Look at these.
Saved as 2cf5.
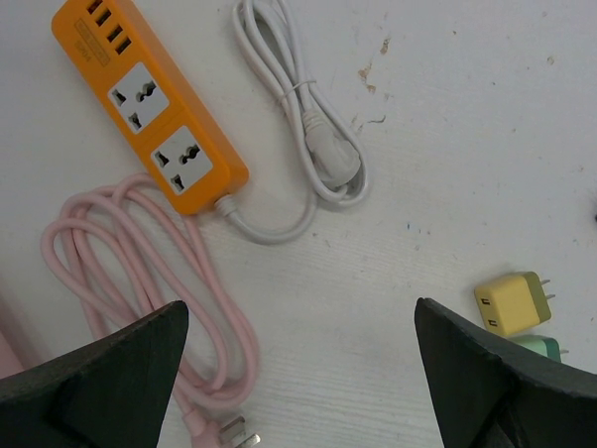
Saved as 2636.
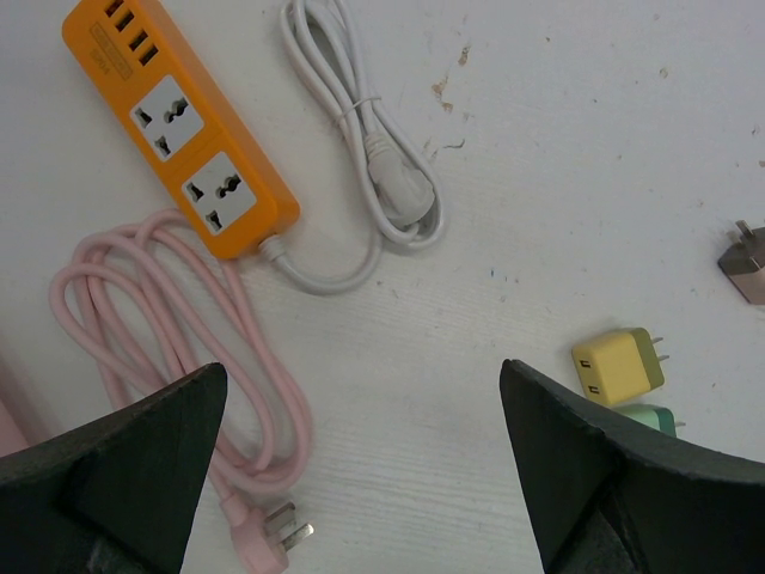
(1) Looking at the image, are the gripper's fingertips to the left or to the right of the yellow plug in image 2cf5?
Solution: left
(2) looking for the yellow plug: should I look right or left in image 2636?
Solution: right
